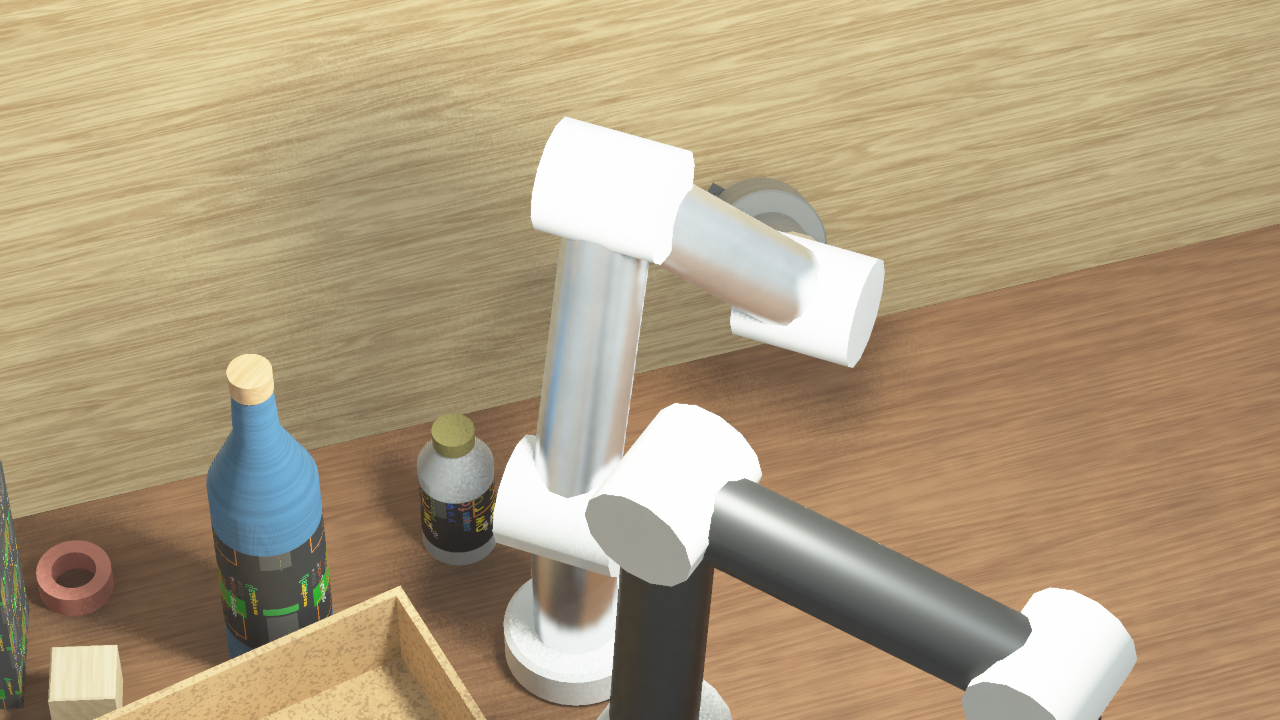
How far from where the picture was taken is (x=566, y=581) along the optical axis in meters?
3.222

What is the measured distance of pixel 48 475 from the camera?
3754 millimetres

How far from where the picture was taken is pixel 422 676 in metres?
3.293

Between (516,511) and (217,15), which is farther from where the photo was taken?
(217,15)

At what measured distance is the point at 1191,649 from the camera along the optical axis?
3.325m

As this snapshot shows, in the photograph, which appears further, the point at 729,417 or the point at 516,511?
the point at 729,417

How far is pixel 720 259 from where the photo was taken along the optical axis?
312.4 centimetres

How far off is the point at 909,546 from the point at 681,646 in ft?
1.350

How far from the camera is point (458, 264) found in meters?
3.703

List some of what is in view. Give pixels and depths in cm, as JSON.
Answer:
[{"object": "block", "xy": [84, 682], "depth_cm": 326.3}]

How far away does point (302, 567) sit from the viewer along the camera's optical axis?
3224mm

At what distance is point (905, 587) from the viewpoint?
9.497 feet

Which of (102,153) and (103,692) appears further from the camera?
(102,153)

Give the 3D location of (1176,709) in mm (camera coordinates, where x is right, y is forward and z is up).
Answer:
(373, 3293, -243)

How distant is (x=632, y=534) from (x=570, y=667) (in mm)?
392

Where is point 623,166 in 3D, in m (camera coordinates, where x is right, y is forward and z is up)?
(-0.011, 3.043, 0.124)

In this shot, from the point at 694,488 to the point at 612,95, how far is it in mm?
770

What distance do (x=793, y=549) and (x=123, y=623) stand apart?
2.138 ft
